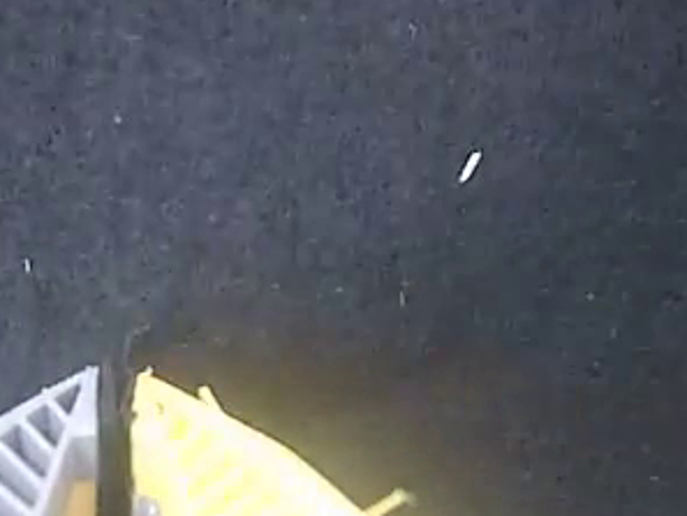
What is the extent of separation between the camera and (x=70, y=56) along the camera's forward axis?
0.133 metres

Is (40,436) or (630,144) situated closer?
(40,436)

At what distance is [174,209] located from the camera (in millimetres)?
135

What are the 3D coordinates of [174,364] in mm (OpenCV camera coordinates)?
(-22, 14, 135)

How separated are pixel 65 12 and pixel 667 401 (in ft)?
0.302

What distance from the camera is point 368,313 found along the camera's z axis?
0.453ft

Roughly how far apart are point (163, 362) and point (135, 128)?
0.100 ft

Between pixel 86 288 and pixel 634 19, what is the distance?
79mm

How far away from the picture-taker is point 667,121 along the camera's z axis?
0.142 metres

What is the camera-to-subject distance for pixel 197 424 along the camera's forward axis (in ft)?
0.387

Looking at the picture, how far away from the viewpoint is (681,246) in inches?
5.59

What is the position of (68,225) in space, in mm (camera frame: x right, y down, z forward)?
(-36, -4, 133)

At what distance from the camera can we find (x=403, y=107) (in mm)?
138

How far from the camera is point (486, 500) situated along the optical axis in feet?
0.457

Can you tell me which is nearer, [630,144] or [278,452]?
[278,452]

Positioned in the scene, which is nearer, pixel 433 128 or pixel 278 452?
pixel 278 452

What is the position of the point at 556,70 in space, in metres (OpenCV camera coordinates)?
(0.027, -0.024, 0.140)

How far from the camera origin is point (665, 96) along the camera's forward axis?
0.466ft

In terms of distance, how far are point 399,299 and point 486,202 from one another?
0.017m
